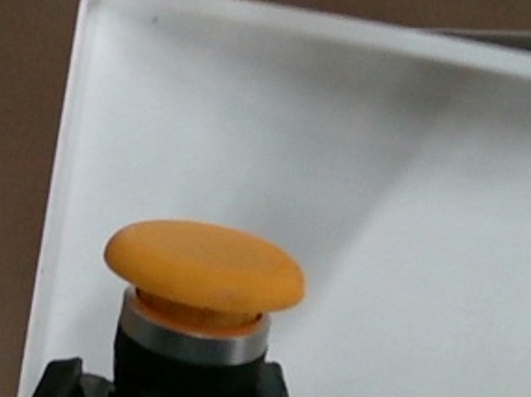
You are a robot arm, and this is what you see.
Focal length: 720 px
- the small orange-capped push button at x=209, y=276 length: 3.8cm
